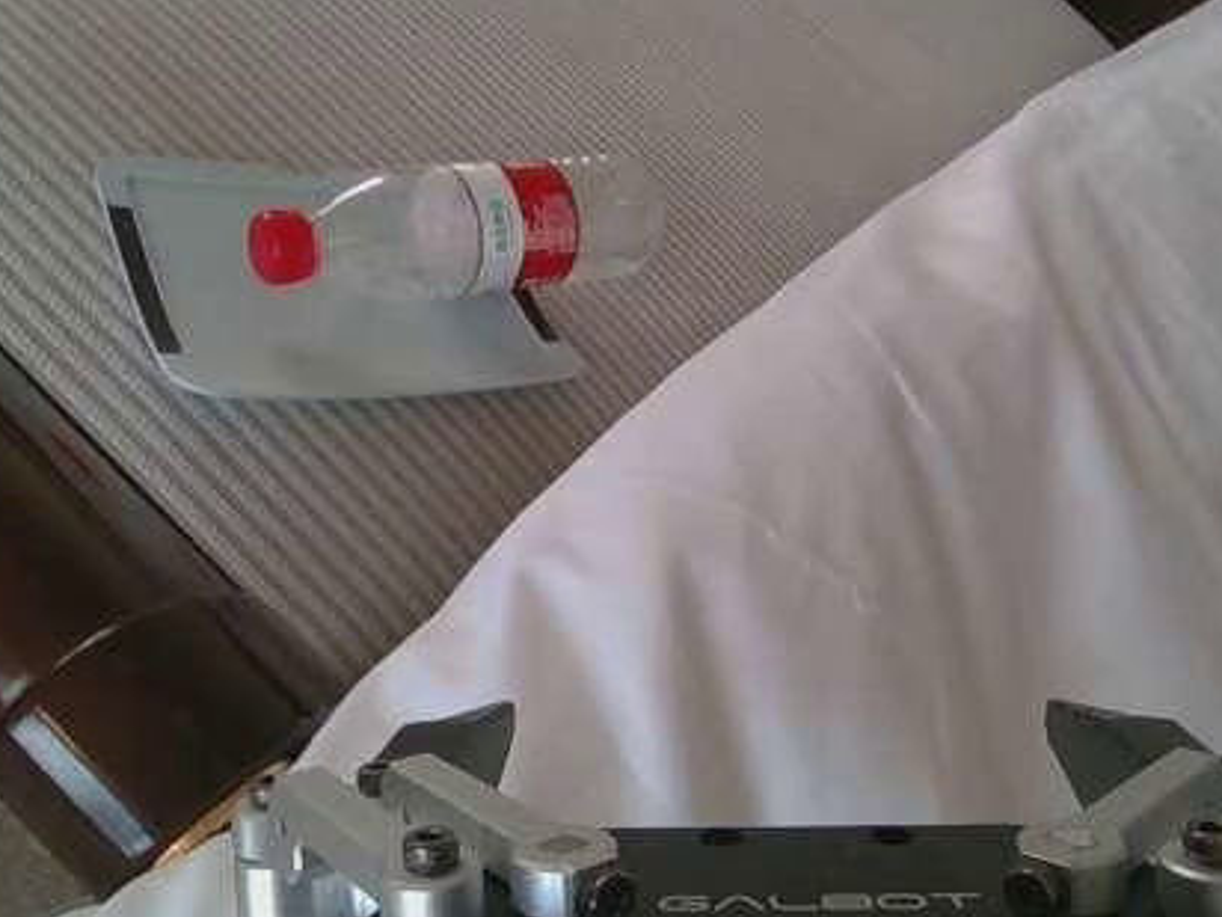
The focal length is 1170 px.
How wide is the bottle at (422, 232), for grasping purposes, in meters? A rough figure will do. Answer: Probably around 0.06 m.
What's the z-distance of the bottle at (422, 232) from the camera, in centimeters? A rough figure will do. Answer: About 54 cm from the camera.
